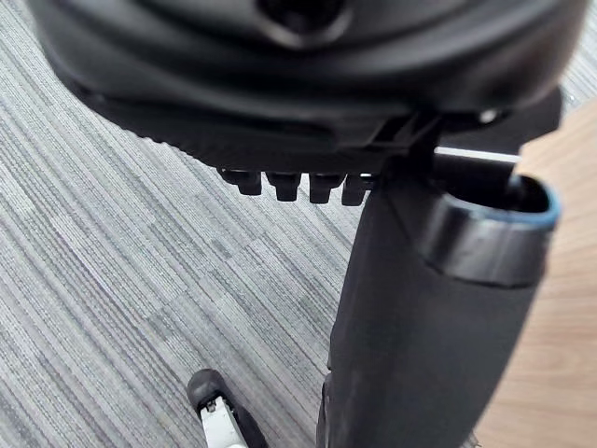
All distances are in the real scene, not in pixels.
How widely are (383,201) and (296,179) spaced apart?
0.078 metres

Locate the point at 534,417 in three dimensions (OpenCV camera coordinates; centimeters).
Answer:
(29.2, 23.3, 35.6)

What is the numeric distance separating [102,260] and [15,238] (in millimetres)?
137

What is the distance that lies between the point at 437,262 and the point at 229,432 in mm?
419

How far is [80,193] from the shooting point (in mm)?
500

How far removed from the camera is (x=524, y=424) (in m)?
0.374

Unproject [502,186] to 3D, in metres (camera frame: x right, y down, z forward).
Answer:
(0.035, -0.010, 0.051)

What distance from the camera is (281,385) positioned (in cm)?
48.9

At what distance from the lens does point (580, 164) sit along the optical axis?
8.27 inches

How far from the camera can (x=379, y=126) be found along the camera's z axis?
50mm

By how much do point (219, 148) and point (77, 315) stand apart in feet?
1.811

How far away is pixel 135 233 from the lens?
50.7 centimetres

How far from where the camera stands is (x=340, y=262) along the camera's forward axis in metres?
0.583

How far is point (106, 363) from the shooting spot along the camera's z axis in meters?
0.446

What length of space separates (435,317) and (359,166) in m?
0.042

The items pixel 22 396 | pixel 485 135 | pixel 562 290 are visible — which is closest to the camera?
pixel 485 135

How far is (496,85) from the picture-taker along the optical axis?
4.3 cm

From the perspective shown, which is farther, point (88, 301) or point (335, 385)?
point (88, 301)

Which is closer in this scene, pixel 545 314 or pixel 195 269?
pixel 545 314

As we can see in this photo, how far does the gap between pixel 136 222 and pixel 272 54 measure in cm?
56.6

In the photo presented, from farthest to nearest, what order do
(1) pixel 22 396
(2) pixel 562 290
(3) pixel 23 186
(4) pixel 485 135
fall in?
1. (3) pixel 23 186
2. (1) pixel 22 396
3. (2) pixel 562 290
4. (4) pixel 485 135

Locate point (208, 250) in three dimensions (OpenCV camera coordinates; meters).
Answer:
(-0.193, 0.023, 0.528)
